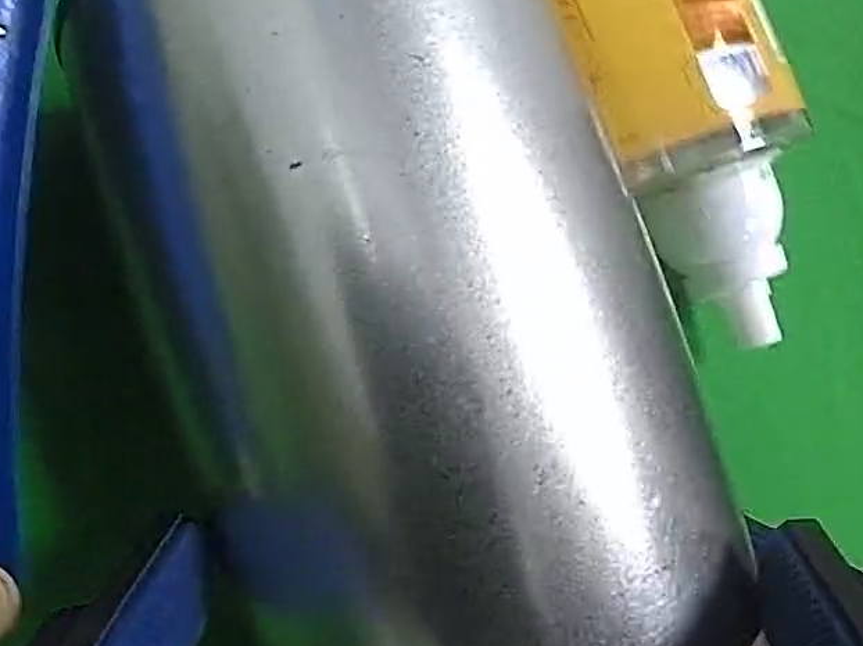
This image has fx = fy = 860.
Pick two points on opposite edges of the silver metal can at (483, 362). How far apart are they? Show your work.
True span ≈ 6.7 cm
Endpoints: (205, 458), (667, 300)
Span in the image = √((667 − 205)² + (458 − 300)²) = 488 px
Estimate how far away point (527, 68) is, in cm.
11.3
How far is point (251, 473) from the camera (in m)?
0.10
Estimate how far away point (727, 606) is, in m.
0.11
